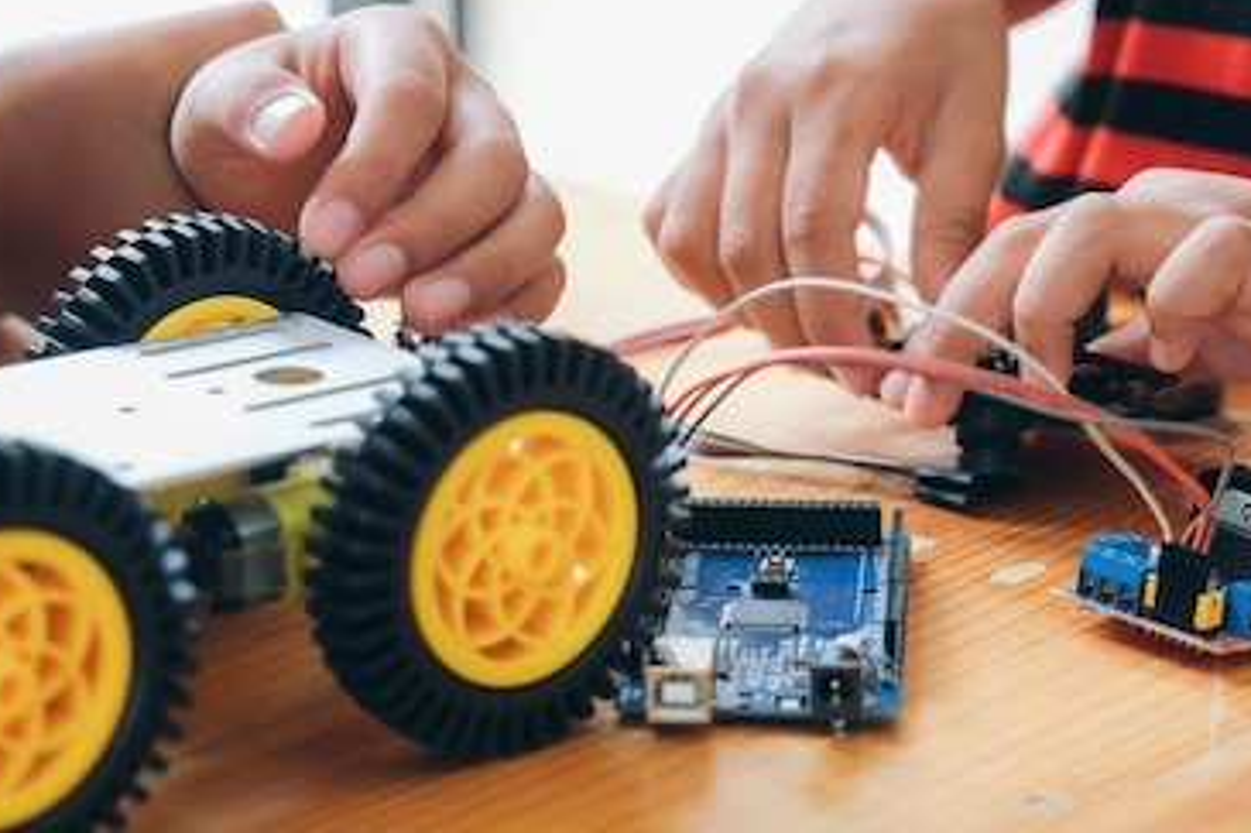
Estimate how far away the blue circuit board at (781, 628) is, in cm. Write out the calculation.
Opposite edges: (618, 683), (902, 683)
True span ≈ 7.4 cm
Apparent span = 902 - 618 = 284 px
Focal length ≈ 2250 px
Depth = focal length × true span / apparent span = 2250 × 7.4 / 284 = 58.6 cm
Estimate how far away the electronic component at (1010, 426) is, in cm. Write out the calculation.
Opposite edges: (920, 498), (1223, 387)
True span ≈ 10.2 cm
Apparent span = √((1223 - 920)² + (498 - 387)²) = 323 px
Depth = focal length × true span / apparent span = 2250 × 10.2 / 323 = 71.1 cm
